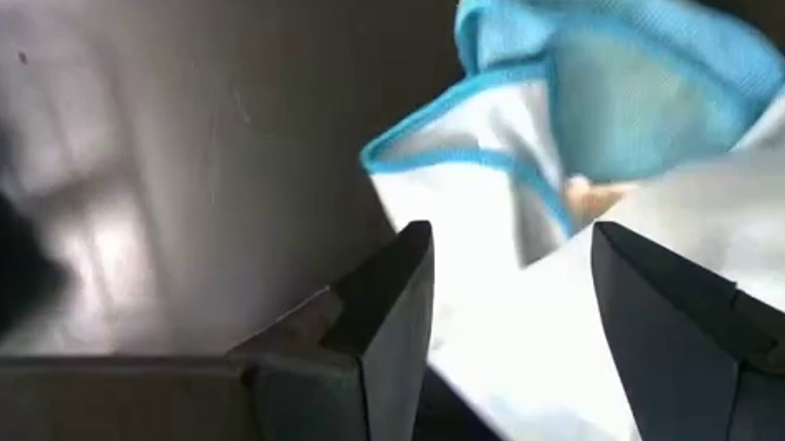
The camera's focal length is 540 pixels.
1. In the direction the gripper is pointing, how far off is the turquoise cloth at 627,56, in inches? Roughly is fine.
4in.
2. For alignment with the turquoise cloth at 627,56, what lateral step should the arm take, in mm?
47mm right.
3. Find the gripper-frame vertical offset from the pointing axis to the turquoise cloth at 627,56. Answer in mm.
22mm up.
